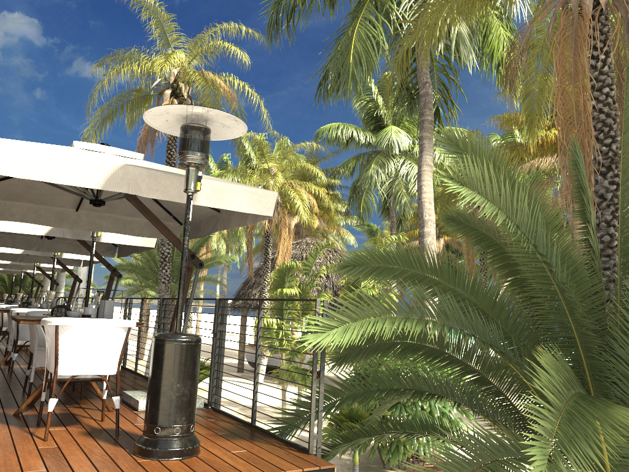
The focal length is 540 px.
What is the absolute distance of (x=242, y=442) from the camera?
12.2ft

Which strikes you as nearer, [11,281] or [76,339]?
[76,339]

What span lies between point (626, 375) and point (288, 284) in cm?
998

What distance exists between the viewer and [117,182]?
384 cm

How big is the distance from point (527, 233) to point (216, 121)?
7.48 feet

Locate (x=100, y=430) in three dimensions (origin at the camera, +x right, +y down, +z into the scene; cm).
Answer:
(-152, 145, 387)

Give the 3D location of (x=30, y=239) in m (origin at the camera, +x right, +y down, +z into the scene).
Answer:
(-4.52, 0.22, 8.66)

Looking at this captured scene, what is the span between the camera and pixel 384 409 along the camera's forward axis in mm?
5909

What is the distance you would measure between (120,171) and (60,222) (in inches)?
94.0

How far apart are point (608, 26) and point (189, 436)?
22.3 feet

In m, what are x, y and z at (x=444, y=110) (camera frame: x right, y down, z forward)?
(3.45, -3.04, 14.46)

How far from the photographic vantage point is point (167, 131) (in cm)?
393

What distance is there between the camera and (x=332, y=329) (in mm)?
3597

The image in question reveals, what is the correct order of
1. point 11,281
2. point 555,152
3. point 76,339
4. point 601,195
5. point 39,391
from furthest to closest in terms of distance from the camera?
point 11,281 > point 555,152 > point 601,195 > point 39,391 > point 76,339

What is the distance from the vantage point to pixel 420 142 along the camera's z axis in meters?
12.2

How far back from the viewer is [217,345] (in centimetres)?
498

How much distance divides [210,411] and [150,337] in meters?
46.7

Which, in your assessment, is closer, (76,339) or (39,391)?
(76,339)

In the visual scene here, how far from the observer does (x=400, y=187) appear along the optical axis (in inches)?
1213

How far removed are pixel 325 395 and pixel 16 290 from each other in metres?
31.0

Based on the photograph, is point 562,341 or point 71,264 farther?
point 71,264

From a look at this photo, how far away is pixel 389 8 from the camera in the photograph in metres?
11.8

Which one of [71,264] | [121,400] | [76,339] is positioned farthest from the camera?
[71,264]
